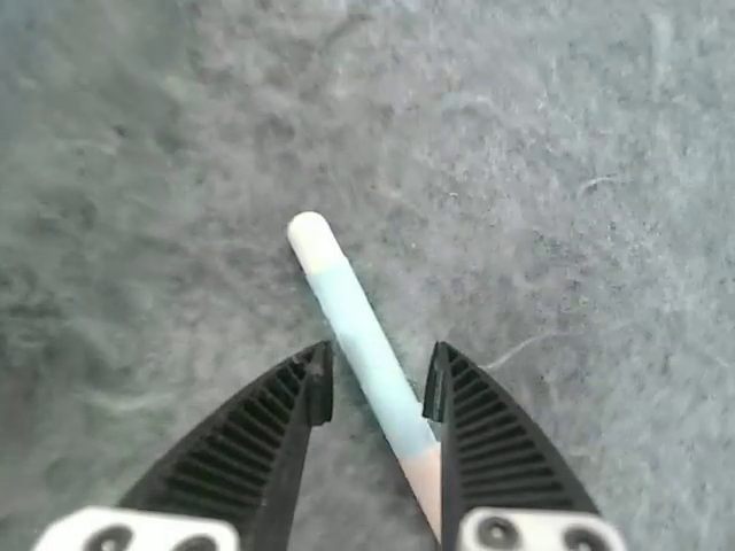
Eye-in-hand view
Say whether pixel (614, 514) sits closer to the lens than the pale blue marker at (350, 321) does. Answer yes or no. No
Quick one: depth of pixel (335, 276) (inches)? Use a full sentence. The distance from the camera to pixel (335, 276) is 5.9 inches.
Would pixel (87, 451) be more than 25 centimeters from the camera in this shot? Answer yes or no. No
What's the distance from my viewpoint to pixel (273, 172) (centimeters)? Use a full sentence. The camera is separated from pixel (273, 172) by 15.8 centimeters.
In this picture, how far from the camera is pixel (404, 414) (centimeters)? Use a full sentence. Along the camera's viewing axis, pixel (404, 414) is 15.1 centimeters out.
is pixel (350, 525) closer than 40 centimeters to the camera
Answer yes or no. Yes
